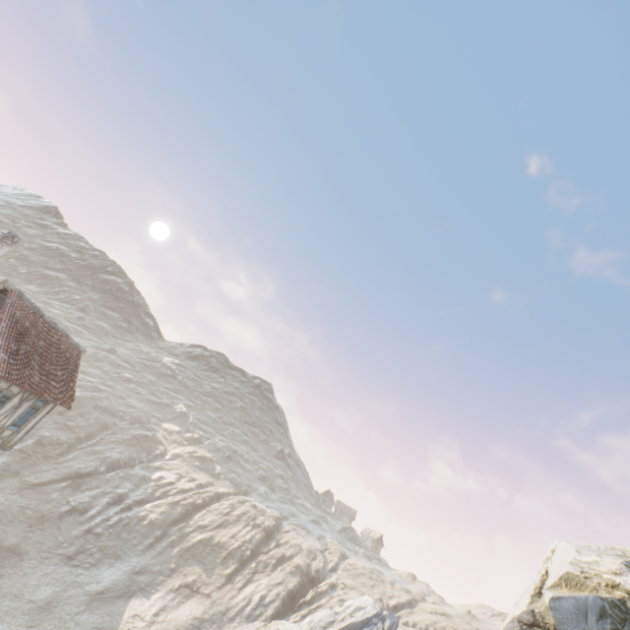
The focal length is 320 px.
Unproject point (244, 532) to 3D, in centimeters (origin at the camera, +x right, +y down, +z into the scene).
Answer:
(-906, 2795, 4056)

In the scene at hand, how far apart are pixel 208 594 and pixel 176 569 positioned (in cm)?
401

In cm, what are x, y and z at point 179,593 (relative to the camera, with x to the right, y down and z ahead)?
(-1243, 2555, 2894)

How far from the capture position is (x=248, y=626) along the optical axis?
28.0 metres

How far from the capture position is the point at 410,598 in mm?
43719

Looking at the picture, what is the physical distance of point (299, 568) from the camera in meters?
37.6

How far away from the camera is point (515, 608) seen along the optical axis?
1861 cm

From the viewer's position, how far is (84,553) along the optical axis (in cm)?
2786

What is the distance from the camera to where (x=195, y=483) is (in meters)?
46.7

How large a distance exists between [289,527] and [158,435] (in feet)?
86.4

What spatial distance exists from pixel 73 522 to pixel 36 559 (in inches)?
185

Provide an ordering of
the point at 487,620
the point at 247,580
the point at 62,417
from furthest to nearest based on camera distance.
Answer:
1. the point at 487,620
2. the point at 62,417
3. the point at 247,580

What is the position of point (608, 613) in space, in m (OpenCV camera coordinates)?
(13.16, 13.38, 14.11)

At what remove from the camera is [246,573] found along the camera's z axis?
34.3 metres

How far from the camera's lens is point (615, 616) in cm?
1399

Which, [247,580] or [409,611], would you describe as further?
[409,611]

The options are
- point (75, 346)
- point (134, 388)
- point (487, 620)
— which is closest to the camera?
point (75, 346)

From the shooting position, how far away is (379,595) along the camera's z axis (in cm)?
3997

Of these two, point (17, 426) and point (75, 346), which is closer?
point (17, 426)

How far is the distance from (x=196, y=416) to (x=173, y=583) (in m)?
47.3

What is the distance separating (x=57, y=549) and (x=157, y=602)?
967 cm

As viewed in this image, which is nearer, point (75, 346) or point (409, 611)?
point (75, 346)

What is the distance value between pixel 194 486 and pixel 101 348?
152 feet
